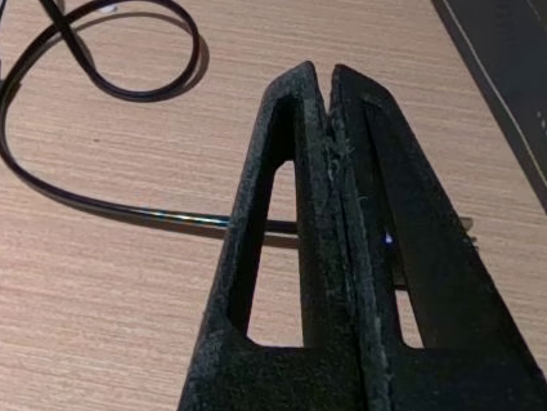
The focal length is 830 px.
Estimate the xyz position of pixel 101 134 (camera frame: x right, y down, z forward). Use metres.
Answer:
(-0.068, -0.028, 0.327)

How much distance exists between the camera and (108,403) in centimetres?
25.4

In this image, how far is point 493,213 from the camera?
32.0cm

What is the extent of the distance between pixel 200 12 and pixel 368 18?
7.9cm

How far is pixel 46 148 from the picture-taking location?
0.319m

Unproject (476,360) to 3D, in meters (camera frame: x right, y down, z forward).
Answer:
(0.018, 0.014, 0.077)

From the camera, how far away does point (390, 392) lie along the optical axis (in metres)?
0.075

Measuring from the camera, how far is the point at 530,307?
0.962ft

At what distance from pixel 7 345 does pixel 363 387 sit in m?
0.210

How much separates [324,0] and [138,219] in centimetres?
15.9

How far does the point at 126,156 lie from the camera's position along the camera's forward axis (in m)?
0.320

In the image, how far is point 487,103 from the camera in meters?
0.356

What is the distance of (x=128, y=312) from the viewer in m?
0.275

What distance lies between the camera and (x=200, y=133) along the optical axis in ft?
1.086

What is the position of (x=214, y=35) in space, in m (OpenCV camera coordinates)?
(-0.027, -0.077, 0.374)
